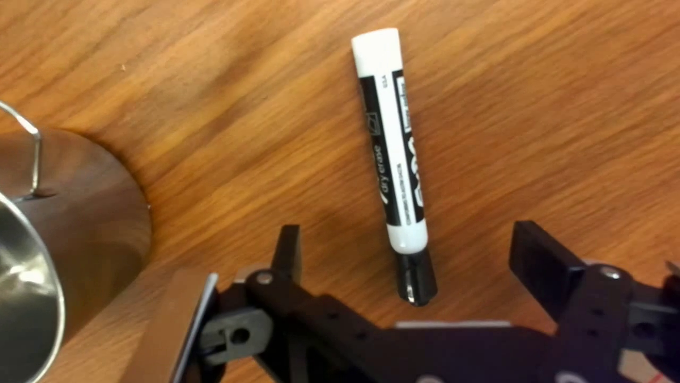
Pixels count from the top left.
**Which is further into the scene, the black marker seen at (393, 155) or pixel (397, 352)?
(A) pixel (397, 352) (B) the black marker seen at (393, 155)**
(B)

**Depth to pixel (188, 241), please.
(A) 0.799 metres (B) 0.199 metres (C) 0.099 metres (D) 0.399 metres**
(B)

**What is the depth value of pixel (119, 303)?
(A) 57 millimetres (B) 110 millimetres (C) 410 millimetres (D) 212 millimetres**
(D)

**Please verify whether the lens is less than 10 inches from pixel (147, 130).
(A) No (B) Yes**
(B)

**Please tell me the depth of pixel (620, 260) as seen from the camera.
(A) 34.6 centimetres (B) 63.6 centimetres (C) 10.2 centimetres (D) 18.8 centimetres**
(D)

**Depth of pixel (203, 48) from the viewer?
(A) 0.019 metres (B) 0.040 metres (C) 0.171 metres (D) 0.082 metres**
(C)

